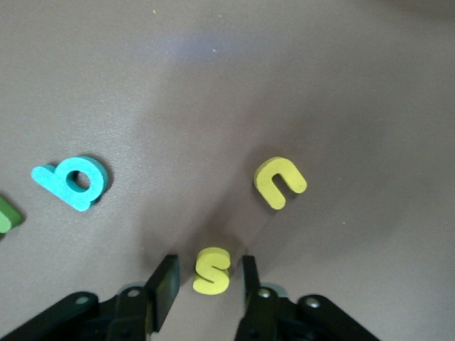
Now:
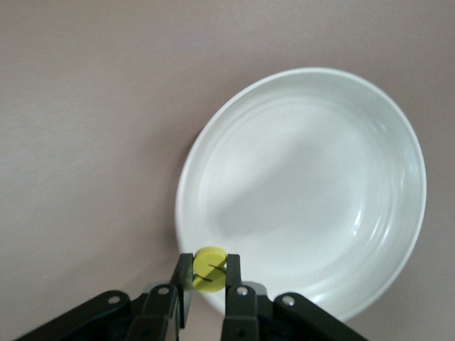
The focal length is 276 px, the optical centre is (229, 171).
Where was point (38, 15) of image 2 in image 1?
out of view
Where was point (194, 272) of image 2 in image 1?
moved
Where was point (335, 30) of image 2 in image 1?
out of view
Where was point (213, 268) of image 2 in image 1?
moved
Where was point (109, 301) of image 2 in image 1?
on the gripper
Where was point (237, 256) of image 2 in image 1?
on the gripper
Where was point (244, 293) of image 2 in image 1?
on the gripper
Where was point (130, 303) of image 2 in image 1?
on the gripper
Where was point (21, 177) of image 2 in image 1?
out of view
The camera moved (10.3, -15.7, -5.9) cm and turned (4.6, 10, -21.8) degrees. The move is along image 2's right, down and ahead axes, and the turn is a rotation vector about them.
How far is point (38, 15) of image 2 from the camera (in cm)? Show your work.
In image 1: out of view, so can't triangulate
Estimated depth ≈ 17.4 cm
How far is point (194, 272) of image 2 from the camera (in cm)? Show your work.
In image 1: it moved, so can't triangulate
Estimated depth ≈ 15.3 cm
